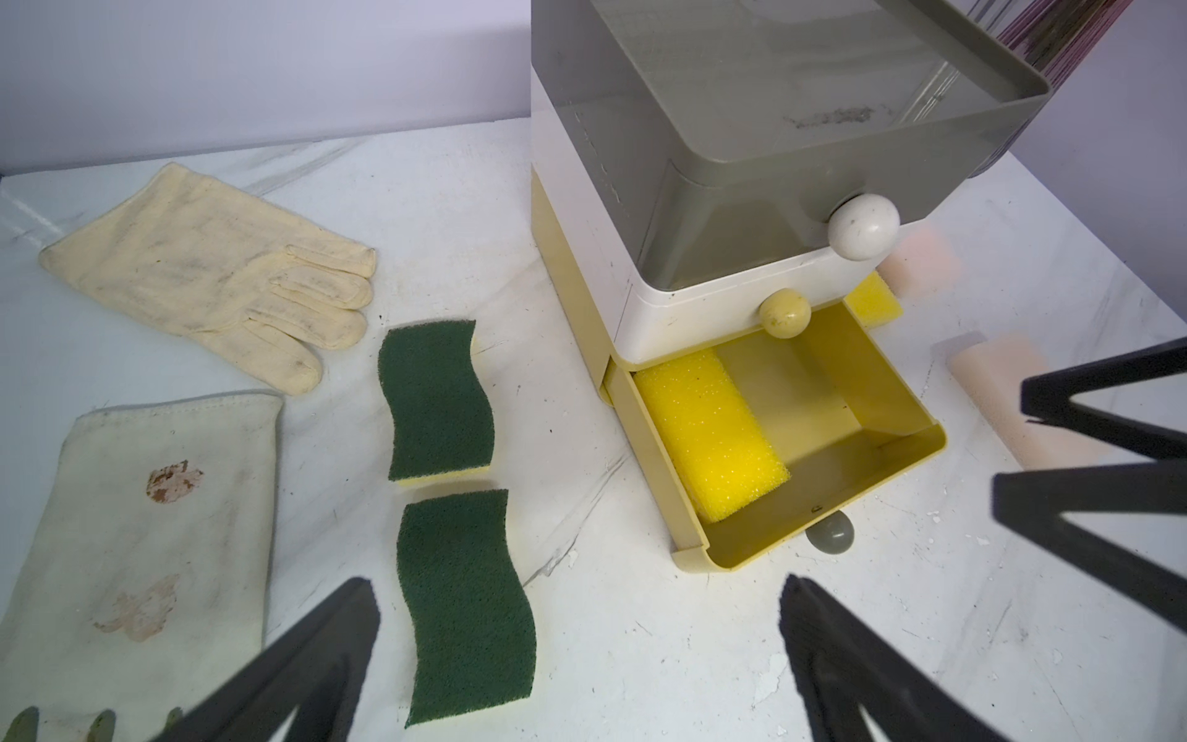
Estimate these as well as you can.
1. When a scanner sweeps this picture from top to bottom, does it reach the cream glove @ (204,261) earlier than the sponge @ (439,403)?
Yes.
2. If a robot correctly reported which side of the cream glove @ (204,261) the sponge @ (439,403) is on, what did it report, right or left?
Right.
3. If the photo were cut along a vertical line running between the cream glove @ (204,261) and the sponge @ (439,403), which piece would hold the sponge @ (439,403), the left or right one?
Right.
